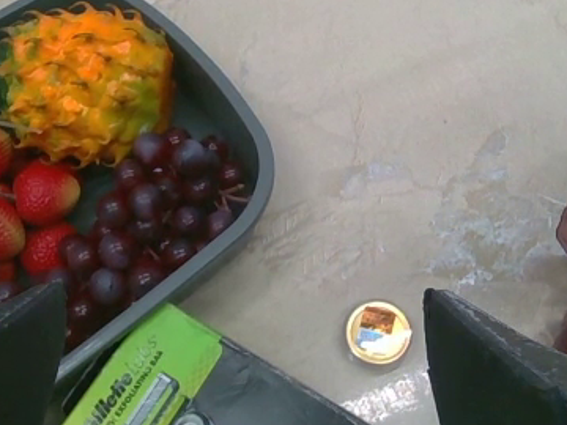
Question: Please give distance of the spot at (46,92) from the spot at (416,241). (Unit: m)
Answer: roughly 0.241 m

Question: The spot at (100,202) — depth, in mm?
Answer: roughly 345 mm

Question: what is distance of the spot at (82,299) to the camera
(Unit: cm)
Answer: roughly 34.2 cm

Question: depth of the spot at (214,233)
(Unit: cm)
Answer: roughly 36.2 cm

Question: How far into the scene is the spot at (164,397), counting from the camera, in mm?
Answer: roughly 307 mm

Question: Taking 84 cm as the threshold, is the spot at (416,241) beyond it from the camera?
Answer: no

